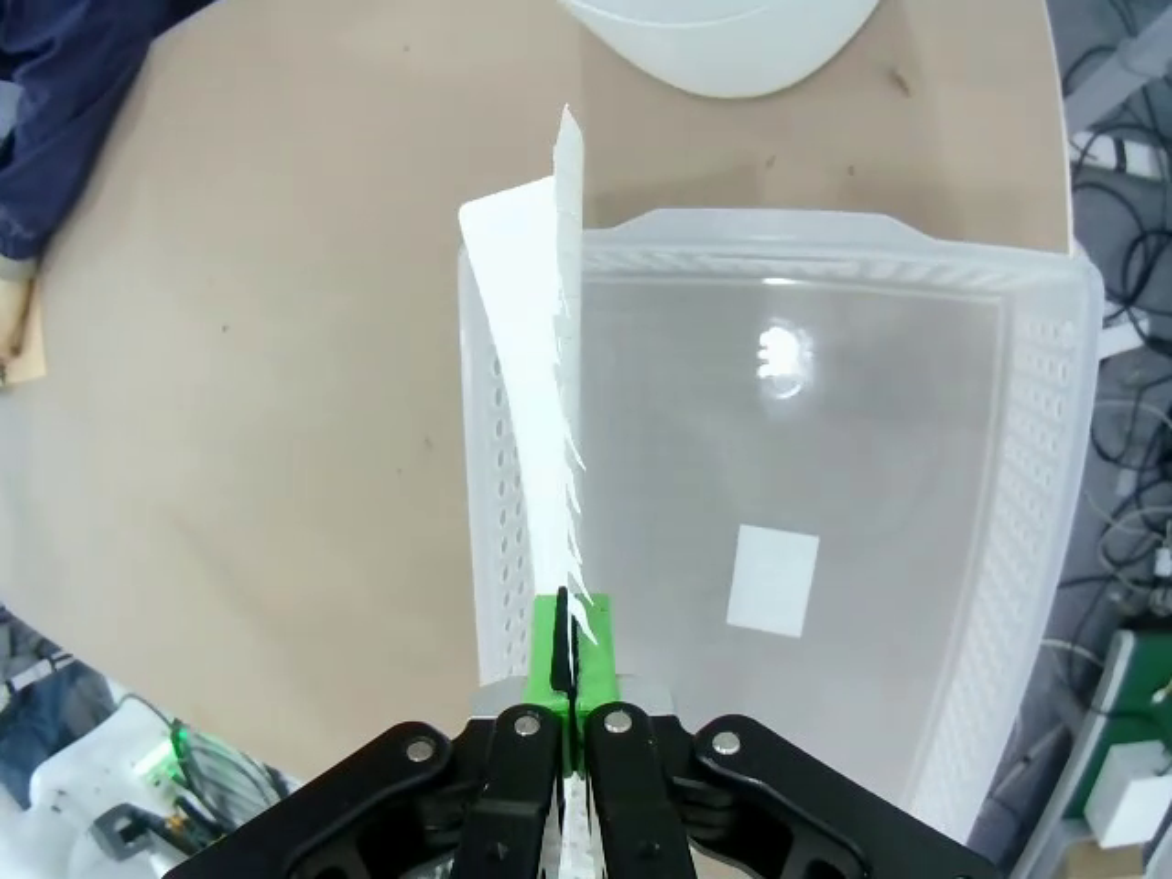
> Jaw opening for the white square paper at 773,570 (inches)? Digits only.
1.3
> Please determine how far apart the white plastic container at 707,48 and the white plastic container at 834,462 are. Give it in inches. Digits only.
6.9
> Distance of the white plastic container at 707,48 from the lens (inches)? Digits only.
8.6
